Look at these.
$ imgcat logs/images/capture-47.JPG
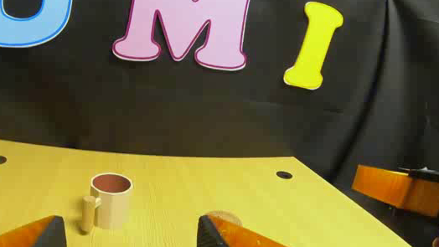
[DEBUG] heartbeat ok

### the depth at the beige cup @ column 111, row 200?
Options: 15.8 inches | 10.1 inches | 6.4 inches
15.8 inches

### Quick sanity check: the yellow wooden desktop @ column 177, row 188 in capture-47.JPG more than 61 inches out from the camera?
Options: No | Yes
No

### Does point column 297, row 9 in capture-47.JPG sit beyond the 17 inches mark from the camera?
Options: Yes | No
Yes

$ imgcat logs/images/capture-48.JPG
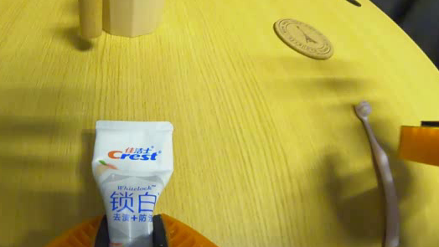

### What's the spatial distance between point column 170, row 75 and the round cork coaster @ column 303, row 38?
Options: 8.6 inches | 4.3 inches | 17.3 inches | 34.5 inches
8.6 inches

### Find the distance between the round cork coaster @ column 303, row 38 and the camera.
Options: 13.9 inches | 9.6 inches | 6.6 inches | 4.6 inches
13.9 inches

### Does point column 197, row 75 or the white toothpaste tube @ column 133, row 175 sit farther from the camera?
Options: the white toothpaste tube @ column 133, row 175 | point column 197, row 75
point column 197, row 75

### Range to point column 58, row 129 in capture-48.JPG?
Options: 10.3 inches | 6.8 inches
6.8 inches

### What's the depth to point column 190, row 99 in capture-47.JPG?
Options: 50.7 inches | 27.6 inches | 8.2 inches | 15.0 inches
27.6 inches

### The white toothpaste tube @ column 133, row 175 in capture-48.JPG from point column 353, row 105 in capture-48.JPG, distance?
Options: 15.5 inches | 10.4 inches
10.4 inches

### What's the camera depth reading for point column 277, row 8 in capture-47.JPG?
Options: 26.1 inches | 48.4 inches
26.1 inches

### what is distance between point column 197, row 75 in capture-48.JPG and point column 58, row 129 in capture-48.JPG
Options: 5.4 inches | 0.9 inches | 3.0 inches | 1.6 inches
5.4 inches

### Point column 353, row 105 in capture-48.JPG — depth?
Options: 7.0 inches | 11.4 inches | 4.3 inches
11.4 inches

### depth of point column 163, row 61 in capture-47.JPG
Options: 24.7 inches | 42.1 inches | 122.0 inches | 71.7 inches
24.7 inches

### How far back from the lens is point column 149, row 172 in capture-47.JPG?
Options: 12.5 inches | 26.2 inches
26.2 inches

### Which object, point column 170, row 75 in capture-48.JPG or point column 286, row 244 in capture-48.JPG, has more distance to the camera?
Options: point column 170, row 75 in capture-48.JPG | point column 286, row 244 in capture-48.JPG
point column 170, row 75 in capture-48.JPG

